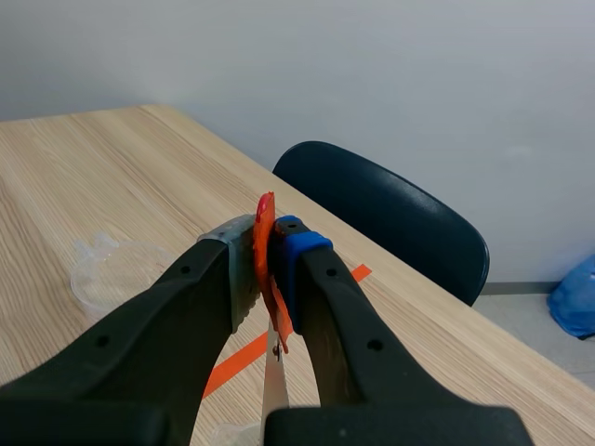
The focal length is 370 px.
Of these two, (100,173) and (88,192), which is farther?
(100,173)

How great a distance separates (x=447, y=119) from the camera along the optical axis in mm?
1052

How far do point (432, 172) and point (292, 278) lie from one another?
45.60 inches

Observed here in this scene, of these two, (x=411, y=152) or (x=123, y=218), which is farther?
(x=411, y=152)

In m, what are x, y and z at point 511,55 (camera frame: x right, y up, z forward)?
(0.556, 0.442, 0.957)

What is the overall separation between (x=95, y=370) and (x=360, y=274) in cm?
50.7

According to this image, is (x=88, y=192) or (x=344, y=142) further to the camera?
(x=344, y=142)

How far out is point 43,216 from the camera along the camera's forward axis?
50.7 centimetres

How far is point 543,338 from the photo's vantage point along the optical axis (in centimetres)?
153.5

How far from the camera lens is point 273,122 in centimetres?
96.4

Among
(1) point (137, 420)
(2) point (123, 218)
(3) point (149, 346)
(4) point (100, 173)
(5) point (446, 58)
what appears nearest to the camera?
(1) point (137, 420)

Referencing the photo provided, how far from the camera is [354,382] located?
0.185 ft

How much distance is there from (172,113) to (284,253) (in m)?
0.846

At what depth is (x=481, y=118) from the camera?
107.0 cm

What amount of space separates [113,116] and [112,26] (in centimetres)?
18.8

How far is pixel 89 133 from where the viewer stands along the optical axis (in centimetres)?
70.6

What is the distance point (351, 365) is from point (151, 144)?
2.473 feet

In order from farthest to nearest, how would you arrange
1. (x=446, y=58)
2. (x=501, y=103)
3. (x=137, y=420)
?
(x=501, y=103), (x=446, y=58), (x=137, y=420)

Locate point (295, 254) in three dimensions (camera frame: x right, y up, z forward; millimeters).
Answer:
(-2, -9, 100)

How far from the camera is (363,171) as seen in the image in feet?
2.244

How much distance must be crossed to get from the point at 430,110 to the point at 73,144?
2.885 feet

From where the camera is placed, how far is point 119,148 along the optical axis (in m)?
0.686

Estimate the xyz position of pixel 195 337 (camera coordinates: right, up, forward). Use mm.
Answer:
(-25, -27, 84)
